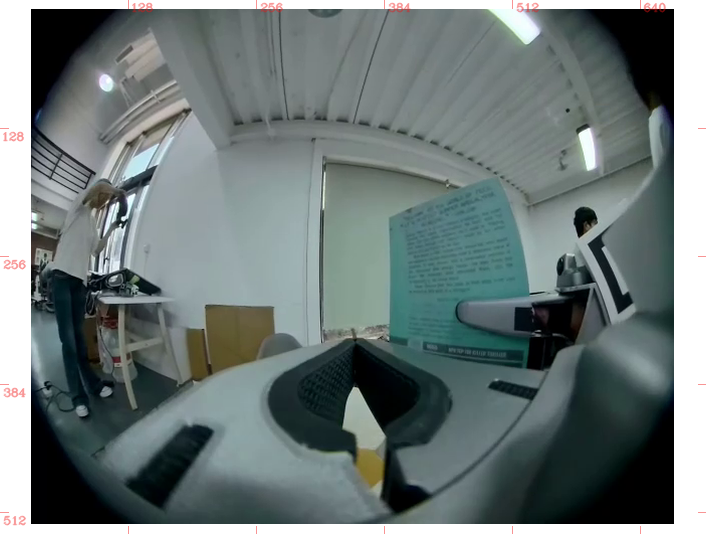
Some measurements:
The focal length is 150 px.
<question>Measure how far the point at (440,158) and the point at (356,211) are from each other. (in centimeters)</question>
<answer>141 cm.</answer>
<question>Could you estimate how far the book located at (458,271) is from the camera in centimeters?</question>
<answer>16 cm.</answer>
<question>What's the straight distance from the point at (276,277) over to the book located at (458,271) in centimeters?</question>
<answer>129 cm.</answer>
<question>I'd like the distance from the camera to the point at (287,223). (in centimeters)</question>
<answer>126 cm.</answer>
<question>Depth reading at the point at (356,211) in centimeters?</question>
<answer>157 cm.</answer>
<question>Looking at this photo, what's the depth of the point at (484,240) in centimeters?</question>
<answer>14 cm.</answer>
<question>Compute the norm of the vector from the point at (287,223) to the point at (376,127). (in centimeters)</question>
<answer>153 cm.</answer>
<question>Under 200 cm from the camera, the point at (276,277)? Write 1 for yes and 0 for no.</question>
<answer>1</answer>
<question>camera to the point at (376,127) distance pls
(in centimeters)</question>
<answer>141 cm.</answer>
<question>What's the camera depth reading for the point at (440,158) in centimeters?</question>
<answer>160 cm.</answer>
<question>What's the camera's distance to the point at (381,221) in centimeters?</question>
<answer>161 cm.</answer>
